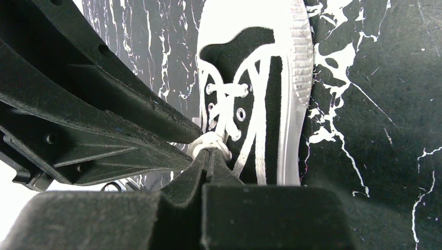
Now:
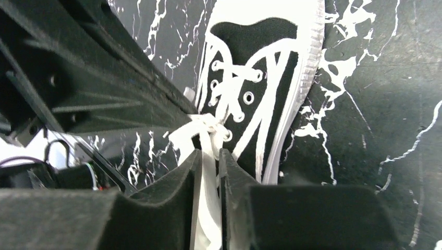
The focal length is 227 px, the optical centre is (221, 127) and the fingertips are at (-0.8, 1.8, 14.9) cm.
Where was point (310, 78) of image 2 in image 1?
[306, 79]
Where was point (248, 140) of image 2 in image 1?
[246, 158]
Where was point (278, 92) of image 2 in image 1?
[267, 102]
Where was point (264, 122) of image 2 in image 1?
[258, 136]
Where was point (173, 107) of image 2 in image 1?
[168, 146]
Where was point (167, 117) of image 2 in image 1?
[164, 158]
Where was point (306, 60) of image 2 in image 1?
[293, 61]
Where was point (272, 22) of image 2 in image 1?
[247, 33]
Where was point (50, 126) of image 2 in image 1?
[57, 179]
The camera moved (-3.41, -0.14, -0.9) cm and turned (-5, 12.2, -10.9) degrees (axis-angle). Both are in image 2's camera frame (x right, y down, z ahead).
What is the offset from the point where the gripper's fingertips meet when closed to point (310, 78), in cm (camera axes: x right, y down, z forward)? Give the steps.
Match in image 1: (306, 79)
Lens distortion: small
Without the rotation = (306, 79) rotated by (5, -12.2, 10.9) degrees = (264, 73)
Shift in x = 264 − 310 = -46 px
Pixels from centre = 264 − 221 = 43 px
Depth = (focal length × move right − pixels from centre × move ahead) ÷ shift = (227 × (-3.41) − 43 × (-0.9)) ÷ (-46) = (-774.07 − (-38.7)) ÷ (-46) = -735.37 ÷ (-46) = 16.0 cm
Right of the camera = (x − centre x) × depth ÷ focal length = (310 − 221) × 16.0 ÷ 227 = 6.3 cm
Down from the camera = (y − centre y) × depth ÷ focal length = (78 − 127) × 16.0 ÷ 227 = -3.5 cm
From the fingertips = (right, down, depth) − fingertips = (6.3, -3.5, 16.0) − (-0.8, 1.8, 14.9) = (7.1, -5.3, 1.1) cm
If I closed now, would that point be between the fingertips? no
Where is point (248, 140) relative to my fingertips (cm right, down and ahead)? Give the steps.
Match in image 1: (246, 158)
Lens distortion: small
Without the rotation = (246, 158) rotated by (5, -12.2, 10.9) degrees = (193, 138)
Shift in x = 193 − 248 = -55 px
Pixels from centre = 193 − 221 = -28 px
Depth = (focal length × move right − pixels from centre × move ahead) ÷ shift = (227 × (-3.41) − (-28) × (-0.9)) ÷ (-55) = (-774.07 − 25.2) ÷ (-55) = -799.27 ÷ (-55) = 14.5 cm
Right of the camera = (x − centre x) × depth ÷ focal length = (248 − 221) × 14.5 ÷ 227 = 1.7 cm
Down from the camera = (y − centre y) × depth ÷ focal length = (140 − 127) × 14.5 ÷ 227 = 0.8 cm
From the fingertips = (right, down, depth) − fingertips = (1.7, 0.8, 14.5) − (-0.8, 1.8, 14.9) = (2.5, -1.0, -0.4) cm
If I closed now, would that point be between the fingertips? maybe
